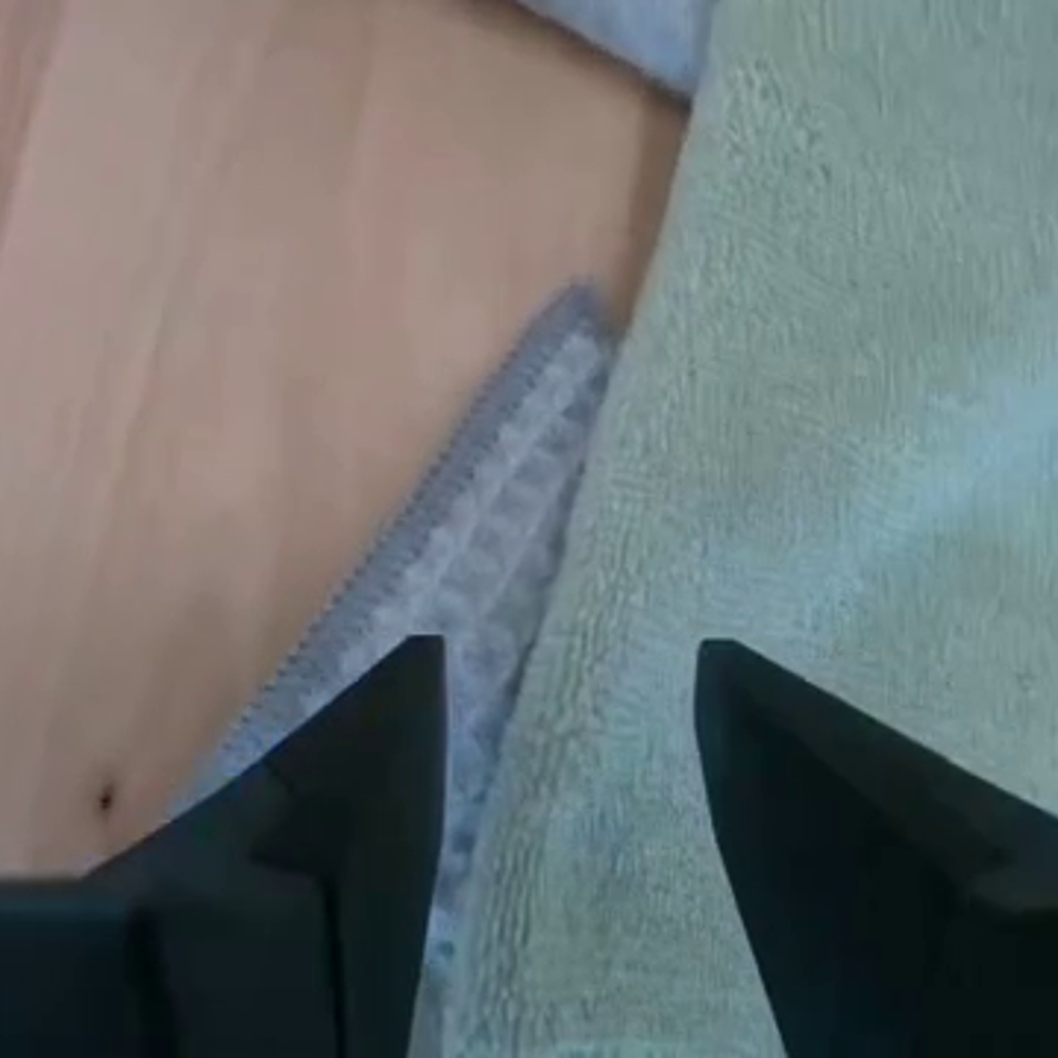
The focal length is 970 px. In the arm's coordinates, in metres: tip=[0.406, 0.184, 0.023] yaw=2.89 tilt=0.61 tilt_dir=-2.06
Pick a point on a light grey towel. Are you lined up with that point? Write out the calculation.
Light grey towel: pixel (1018, 451)
Spot straight below the gripper: (543, 704)
Gap right in the image ≈ 0.079 m
Gap up in the image ≈ 0.041 m
Image right, in the arm's axes = (cos(yaw), sin(yaw)) = (cos(2.89), sin(2.89)) = (-0.969, 0.249)
Image up, in the arm's axes = (-sin(yaw), cos(yaw)) = (-0.249, -0.969)
Move = gap right · image right + gap up · image up = 0.079 · (-0.969, 0.249) + 0.041 · (-0.249, -0.969) = (-0.087, -0.020) m
New position = tip + move = (0.406, 0.184) + (-0.087, -0.020) = (0.319, 0.164) m
Distance to move = √((-0.087)² + (-0.020)²) = 0.089 m
Lined up (within 0.02 m)? 0.089 ≥ 0.02, so no
